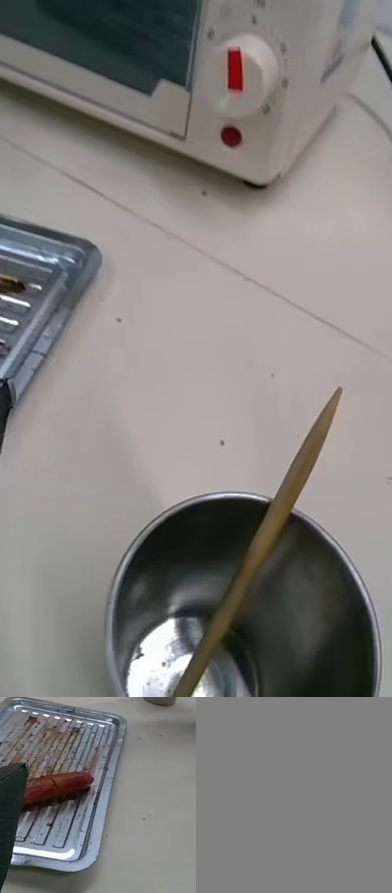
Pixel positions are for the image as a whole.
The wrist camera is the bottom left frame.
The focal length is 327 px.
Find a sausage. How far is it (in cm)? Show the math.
Location: (59, 787)
Endpoints: (54, 775), (60, 796)
Size in the image = sqrt((60 - 54)^2 + (796 - 775)^2) = 22 px
Physical size: about 1.6 cm
Distance = focal length * physical size / size in the image = 327 * 1.6 / 22 = 23.8 cm
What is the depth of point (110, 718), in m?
0.368
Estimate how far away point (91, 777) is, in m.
0.261
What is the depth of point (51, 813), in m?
0.231
